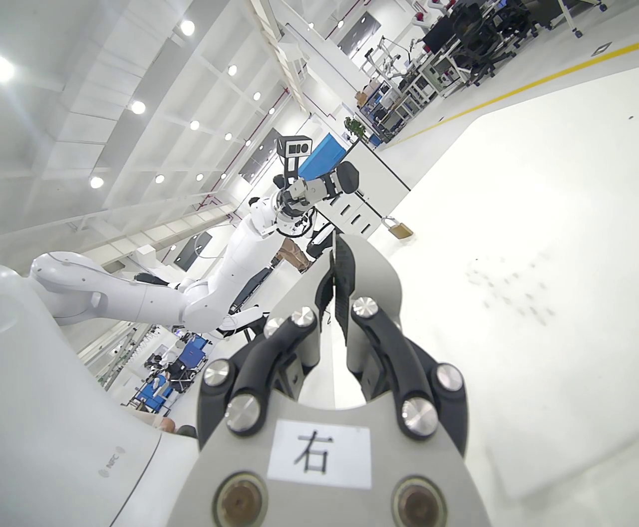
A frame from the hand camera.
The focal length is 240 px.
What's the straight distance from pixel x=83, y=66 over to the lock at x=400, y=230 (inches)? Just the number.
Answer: 145.9
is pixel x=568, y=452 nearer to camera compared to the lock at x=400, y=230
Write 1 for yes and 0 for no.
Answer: 1
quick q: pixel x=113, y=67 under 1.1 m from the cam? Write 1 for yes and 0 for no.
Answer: 0
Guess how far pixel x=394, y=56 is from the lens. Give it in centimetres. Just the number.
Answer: 534.2
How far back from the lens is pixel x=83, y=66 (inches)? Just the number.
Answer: 84.4
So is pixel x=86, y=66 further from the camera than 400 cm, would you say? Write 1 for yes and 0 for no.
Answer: 0
